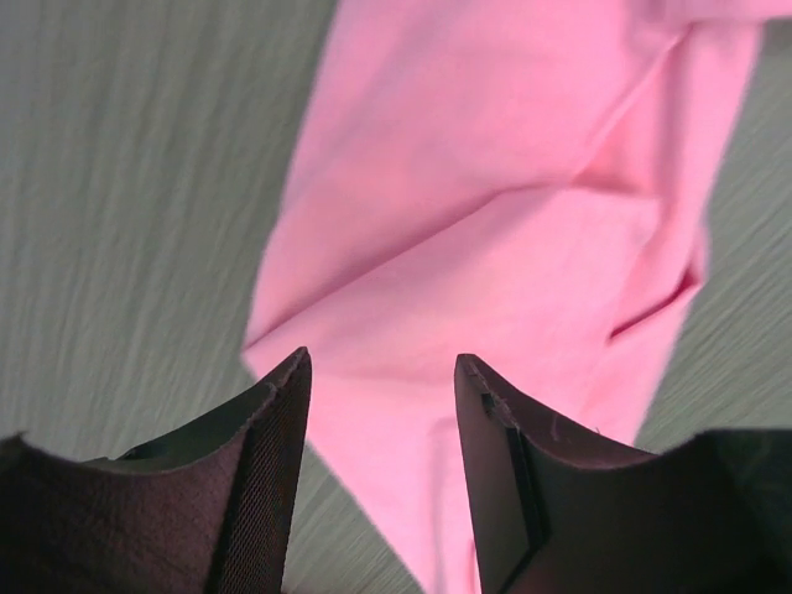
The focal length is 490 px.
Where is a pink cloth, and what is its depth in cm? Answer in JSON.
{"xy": [504, 167], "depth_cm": 20.8}
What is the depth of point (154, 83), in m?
0.221
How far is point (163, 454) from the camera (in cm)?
7.3
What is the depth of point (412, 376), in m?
0.265
